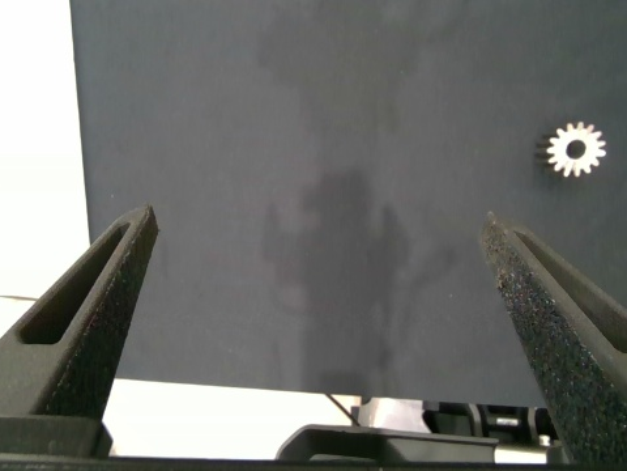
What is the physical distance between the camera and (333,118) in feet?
1.250

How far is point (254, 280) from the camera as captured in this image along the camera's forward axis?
1.351 ft

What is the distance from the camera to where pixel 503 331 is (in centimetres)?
40.3

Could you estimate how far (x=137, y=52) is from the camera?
0.382m

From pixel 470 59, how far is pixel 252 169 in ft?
0.688

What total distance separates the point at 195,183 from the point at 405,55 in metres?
0.221

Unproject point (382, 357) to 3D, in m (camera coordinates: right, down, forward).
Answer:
(0.065, 0.118, 0.416)

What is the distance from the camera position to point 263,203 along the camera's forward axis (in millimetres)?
399

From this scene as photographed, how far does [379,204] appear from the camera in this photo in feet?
1.285

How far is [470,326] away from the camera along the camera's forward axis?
404 millimetres

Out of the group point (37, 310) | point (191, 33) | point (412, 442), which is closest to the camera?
point (37, 310)

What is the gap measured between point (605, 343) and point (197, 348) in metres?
0.397

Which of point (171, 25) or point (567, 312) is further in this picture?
point (171, 25)

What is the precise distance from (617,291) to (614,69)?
18.6 cm

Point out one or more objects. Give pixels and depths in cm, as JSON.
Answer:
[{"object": "loose smaller gear", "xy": [576, 149], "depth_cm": 35.6}]

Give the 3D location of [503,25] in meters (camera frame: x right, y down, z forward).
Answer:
(0.156, -0.173, 0.359)

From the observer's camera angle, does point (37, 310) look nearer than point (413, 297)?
Yes

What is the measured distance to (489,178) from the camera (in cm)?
38.0
